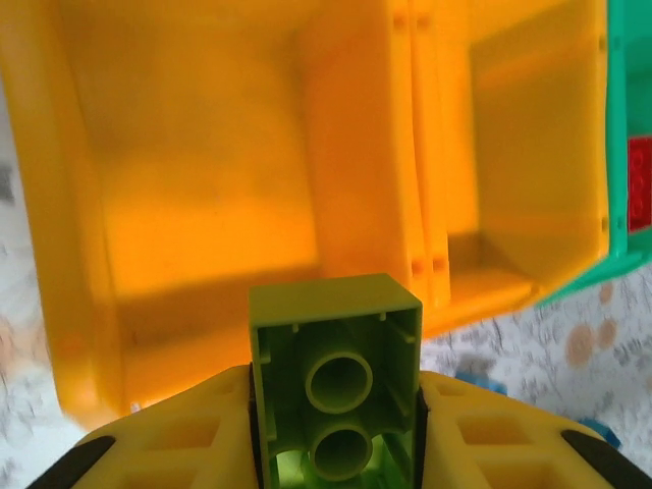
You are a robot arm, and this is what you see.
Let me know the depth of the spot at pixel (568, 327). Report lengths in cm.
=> About 33 centimeters from the camera.
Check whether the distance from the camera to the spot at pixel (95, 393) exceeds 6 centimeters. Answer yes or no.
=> Yes
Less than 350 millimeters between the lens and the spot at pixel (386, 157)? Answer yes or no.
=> Yes
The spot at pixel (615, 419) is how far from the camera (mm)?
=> Depth: 373 millimeters.
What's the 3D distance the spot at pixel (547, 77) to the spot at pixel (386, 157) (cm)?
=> Roughly 13 centimeters in a straight line.
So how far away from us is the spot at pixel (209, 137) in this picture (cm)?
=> Looks like 18 centimeters.
